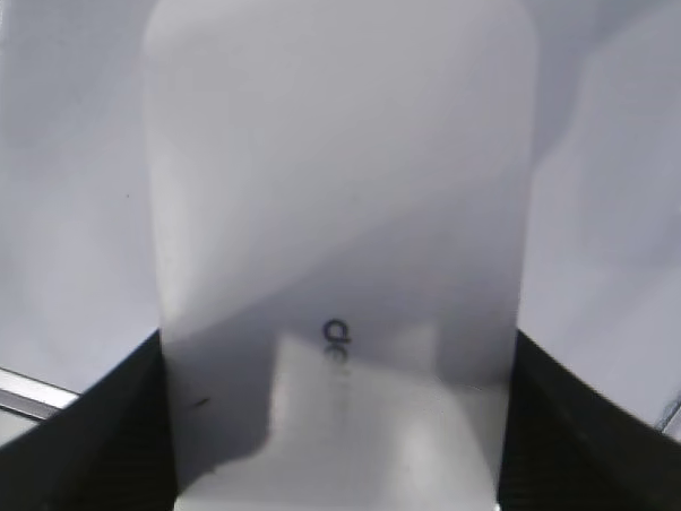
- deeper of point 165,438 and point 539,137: point 539,137
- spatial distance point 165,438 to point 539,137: 160 mm
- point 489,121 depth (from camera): 84 mm
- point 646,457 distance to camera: 70 mm
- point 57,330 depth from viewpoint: 232 mm
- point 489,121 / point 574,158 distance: 132 mm
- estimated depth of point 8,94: 197 mm
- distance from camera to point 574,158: 200 mm
